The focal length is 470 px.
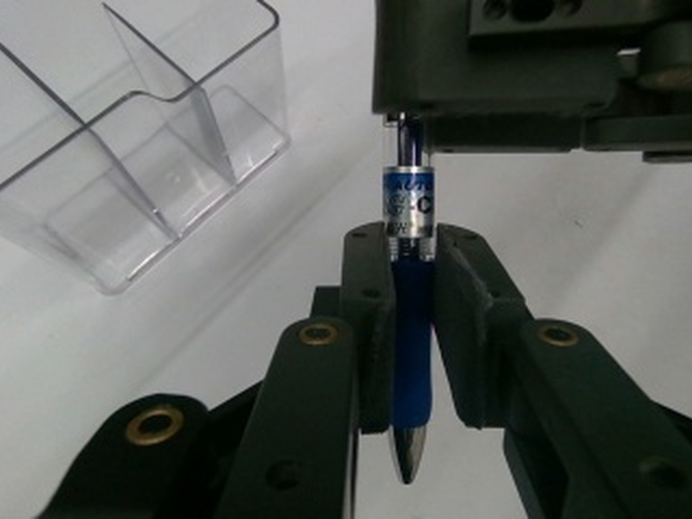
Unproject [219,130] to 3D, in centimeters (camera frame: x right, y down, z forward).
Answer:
(-5.4, -5.5, 20.6)

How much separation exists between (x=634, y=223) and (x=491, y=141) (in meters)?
0.21

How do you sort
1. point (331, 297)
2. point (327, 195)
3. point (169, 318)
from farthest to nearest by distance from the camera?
1. point (327, 195)
2. point (169, 318)
3. point (331, 297)

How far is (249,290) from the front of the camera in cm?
24.1

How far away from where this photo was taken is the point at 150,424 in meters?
0.06

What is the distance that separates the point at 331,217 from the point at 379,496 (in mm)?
139

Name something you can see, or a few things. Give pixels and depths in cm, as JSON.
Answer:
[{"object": "blue pen", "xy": [411, 325], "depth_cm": 10.4}, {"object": "organizer", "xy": [104, 130], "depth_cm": 15.8}]

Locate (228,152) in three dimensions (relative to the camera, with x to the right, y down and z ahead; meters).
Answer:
(-0.055, -0.050, 0.224)

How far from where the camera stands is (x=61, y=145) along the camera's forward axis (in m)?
0.15

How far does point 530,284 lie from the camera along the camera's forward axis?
0.816 feet

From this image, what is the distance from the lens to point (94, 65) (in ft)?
0.67

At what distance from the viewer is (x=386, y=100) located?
82 millimetres

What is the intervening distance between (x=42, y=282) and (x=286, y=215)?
0.402 ft

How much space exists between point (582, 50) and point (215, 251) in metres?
0.21

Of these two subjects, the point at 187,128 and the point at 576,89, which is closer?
the point at 576,89

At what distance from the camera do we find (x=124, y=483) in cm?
5.3

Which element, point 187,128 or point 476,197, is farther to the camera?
point 476,197

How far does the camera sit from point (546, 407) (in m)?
0.06
